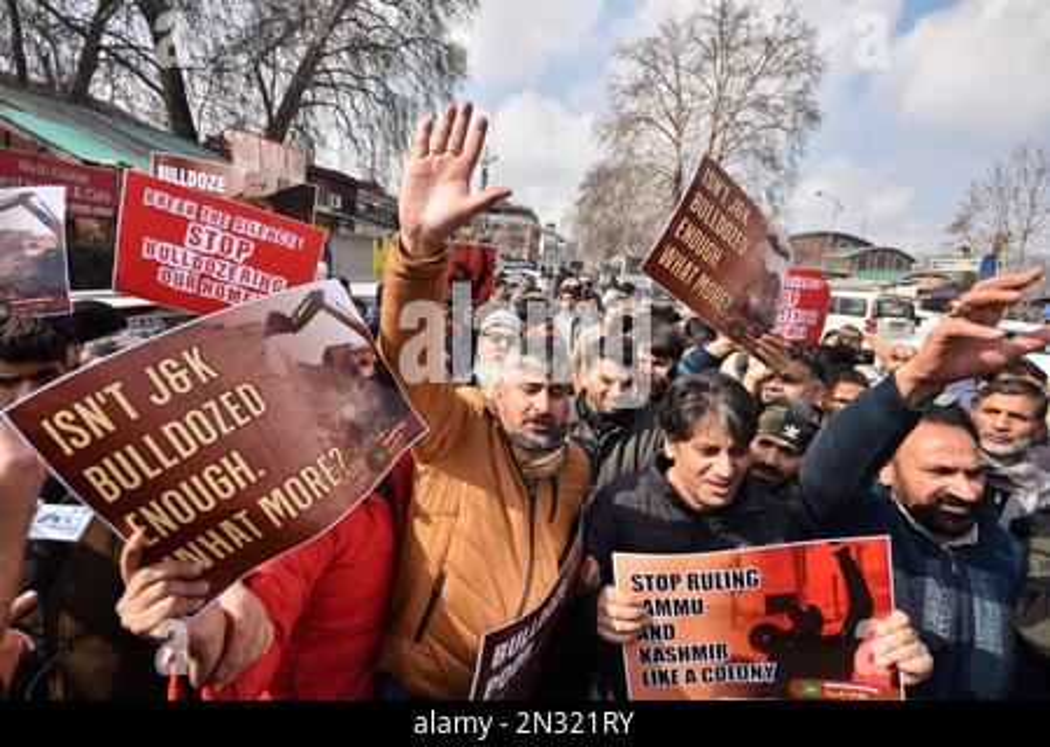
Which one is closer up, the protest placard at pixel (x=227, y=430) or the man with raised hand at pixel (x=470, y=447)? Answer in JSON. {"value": "protest placard"}
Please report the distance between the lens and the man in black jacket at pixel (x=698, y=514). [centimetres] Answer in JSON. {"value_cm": 145.8}
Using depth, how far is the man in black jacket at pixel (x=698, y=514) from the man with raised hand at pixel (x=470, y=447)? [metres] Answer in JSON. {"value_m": 0.433}
